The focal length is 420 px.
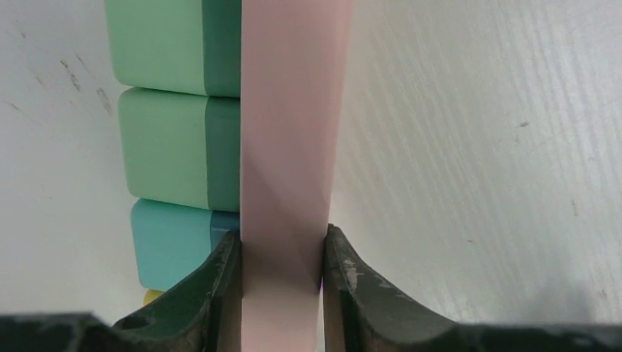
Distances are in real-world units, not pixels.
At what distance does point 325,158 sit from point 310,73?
2.3 centimetres

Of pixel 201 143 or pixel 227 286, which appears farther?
pixel 201 143

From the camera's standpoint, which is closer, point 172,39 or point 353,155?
point 172,39

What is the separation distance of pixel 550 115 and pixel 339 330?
0.110 metres

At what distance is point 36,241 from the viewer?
200mm

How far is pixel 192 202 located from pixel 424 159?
0.086 metres

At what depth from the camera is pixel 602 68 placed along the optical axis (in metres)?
0.137

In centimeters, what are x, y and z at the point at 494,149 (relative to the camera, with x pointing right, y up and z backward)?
(6.6, 0.9, -15.3)

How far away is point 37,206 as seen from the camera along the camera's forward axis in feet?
0.623

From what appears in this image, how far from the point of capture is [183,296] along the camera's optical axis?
8.5 cm

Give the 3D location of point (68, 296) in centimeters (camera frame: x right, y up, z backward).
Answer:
(-12.9, -6.4, -21.4)

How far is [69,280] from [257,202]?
145mm

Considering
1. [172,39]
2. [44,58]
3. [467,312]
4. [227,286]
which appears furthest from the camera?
[467,312]

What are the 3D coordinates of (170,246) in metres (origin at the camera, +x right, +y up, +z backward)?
(-0.053, -0.027, -0.156)

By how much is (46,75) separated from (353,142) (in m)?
0.124

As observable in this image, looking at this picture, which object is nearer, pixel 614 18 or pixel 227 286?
pixel 227 286

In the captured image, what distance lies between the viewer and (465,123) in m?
0.150

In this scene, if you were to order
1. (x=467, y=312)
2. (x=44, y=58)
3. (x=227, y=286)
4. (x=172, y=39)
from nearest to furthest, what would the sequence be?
(x=227, y=286) → (x=172, y=39) → (x=44, y=58) → (x=467, y=312)

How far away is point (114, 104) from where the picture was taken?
163mm

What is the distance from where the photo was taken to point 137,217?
153mm

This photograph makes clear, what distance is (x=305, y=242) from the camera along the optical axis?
5.06 inches

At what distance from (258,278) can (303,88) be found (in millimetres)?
64

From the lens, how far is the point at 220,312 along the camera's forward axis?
0.077 meters
